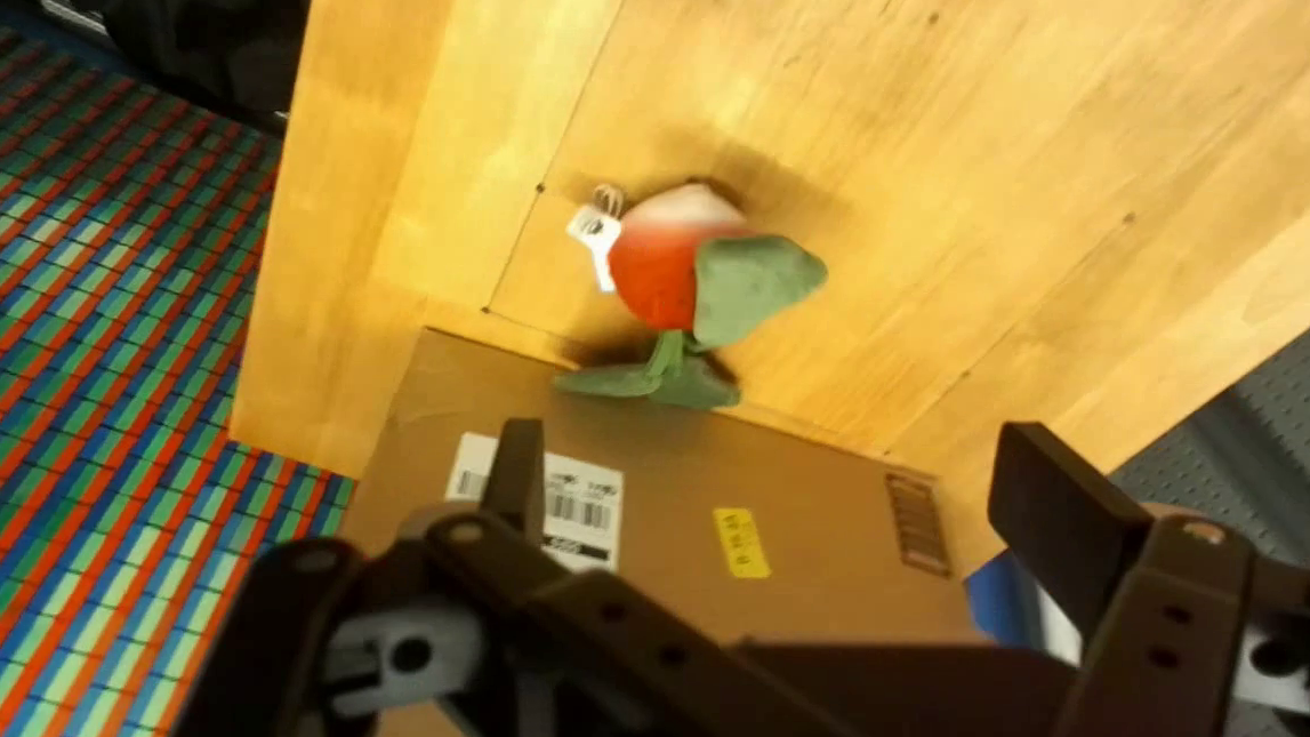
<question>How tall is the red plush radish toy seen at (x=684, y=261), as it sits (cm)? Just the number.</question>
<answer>7.2</answer>
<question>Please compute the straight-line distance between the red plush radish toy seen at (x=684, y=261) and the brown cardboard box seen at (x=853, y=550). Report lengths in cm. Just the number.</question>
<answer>23.4</answer>
